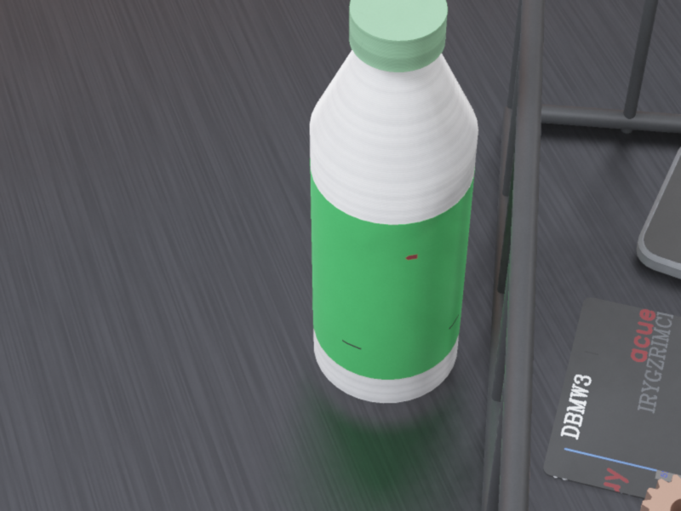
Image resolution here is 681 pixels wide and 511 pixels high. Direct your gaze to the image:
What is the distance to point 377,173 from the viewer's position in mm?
513

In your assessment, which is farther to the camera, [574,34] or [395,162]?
[574,34]

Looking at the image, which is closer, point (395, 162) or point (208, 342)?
point (395, 162)

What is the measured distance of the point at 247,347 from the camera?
623 mm

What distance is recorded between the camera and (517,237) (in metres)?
0.496

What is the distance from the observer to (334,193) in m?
0.528

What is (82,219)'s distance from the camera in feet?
2.181

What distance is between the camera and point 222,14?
74.7 cm

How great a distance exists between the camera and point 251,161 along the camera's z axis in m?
0.686

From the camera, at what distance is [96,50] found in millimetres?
731

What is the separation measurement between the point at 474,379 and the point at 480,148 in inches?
4.81

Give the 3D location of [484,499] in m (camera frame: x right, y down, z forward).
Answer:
(0.051, 0.086, 0.569)

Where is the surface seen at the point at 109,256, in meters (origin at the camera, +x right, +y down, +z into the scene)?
(-0.094, 0.001, 0.652)

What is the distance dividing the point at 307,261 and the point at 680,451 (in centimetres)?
16.6

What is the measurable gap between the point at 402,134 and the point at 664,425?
0.170m

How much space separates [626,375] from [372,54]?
191 millimetres

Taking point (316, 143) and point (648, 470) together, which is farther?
point (648, 470)

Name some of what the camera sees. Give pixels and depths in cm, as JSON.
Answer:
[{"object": "bottle", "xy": [391, 205], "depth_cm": 52.1}]
